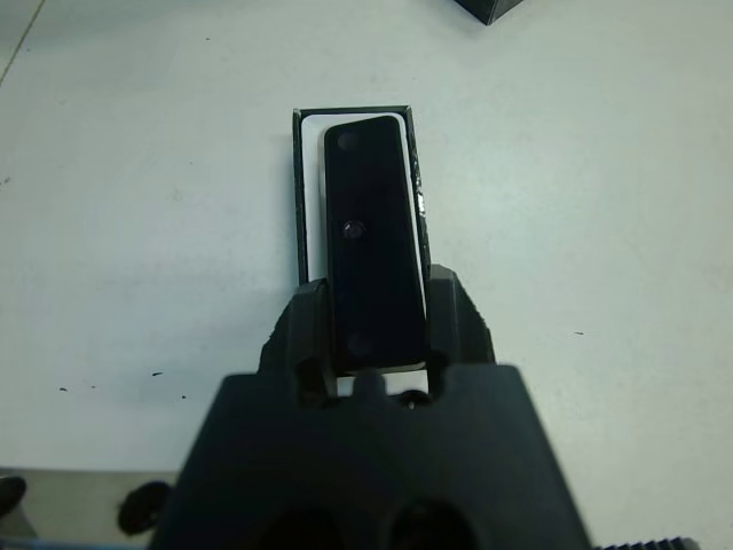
Is the surface at 440,206 less than 7 centimetres away from where the picture was taken?
Answer: nope
Of the surface at 399,363 and the surface at 34,356, is the latter farther from the camera?
Answer: yep
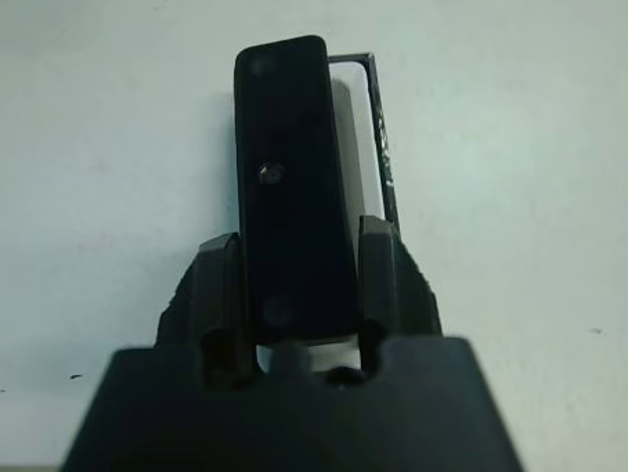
Is the surface at 165,274 less than 7 centimetres away from where the picture was taken?
Answer: nope
